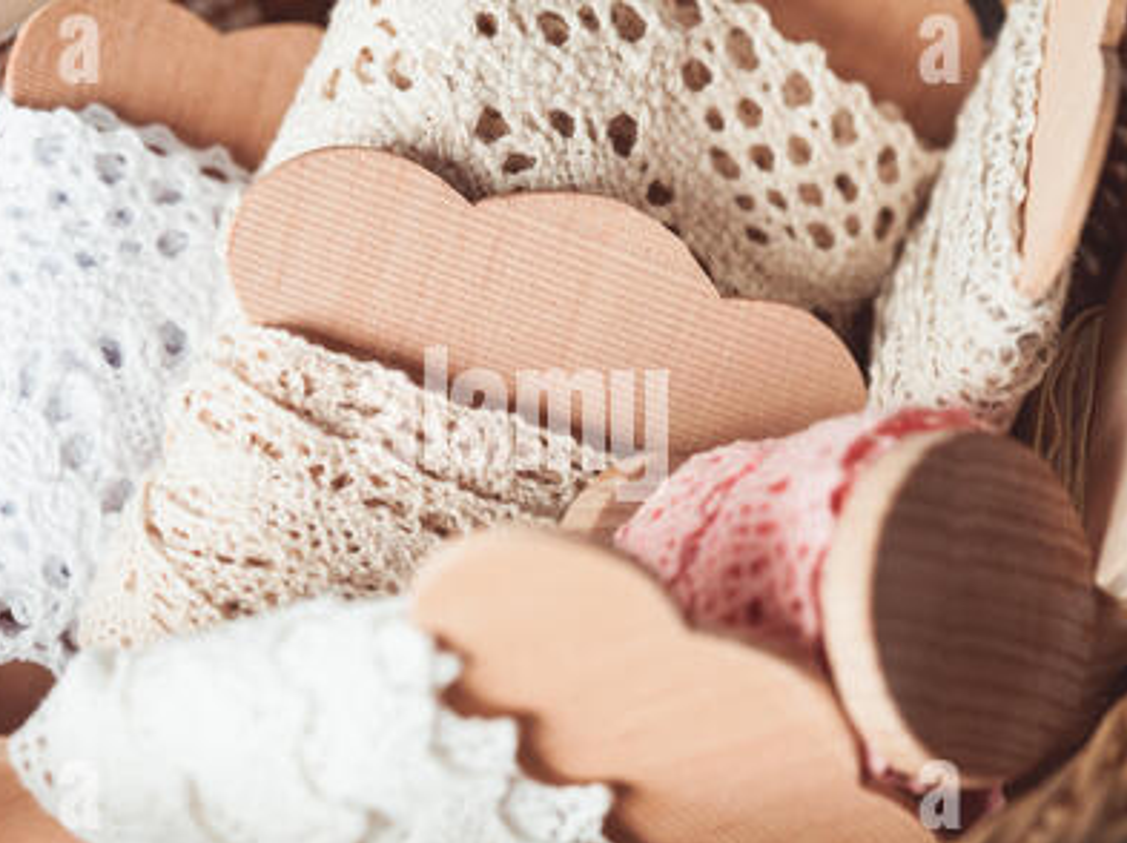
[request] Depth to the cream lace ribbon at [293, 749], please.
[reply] 5.9 in
